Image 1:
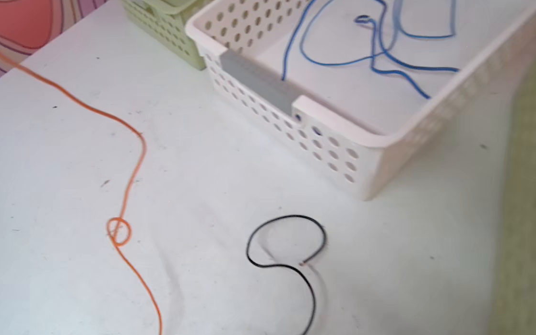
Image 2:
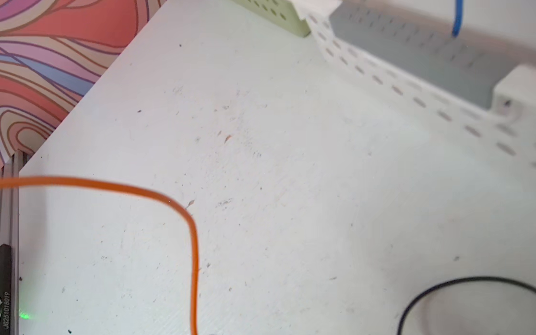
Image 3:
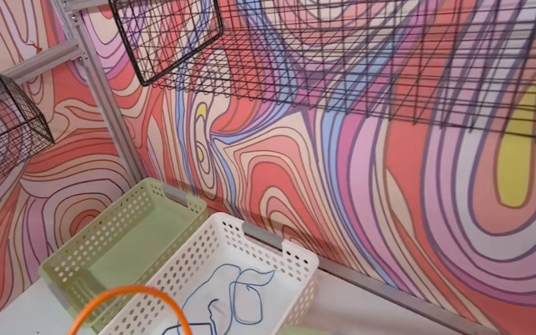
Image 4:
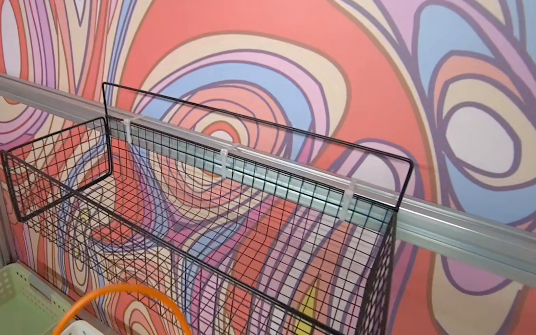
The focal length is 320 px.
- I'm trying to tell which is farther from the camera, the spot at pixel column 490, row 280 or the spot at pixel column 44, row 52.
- The spot at pixel column 44, row 52
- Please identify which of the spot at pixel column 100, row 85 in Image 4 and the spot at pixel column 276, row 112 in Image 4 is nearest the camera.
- The spot at pixel column 276, row 112 in Image 4
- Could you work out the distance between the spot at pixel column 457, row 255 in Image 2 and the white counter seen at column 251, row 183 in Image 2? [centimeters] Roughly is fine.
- Roughly 13 cm
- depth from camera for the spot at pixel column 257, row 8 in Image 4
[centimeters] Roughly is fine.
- Roughly 35 cm
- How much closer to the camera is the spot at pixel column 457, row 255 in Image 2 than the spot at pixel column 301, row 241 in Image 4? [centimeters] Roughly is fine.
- 24 cm
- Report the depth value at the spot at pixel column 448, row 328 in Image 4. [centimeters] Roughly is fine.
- Roughly 39 cm
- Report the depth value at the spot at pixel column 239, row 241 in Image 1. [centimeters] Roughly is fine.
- Roughly 26 cm
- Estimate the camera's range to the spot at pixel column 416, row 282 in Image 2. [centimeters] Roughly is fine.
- Roughly 18 cm
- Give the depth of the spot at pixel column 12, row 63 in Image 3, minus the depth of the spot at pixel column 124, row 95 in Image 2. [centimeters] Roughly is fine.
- 16 cm
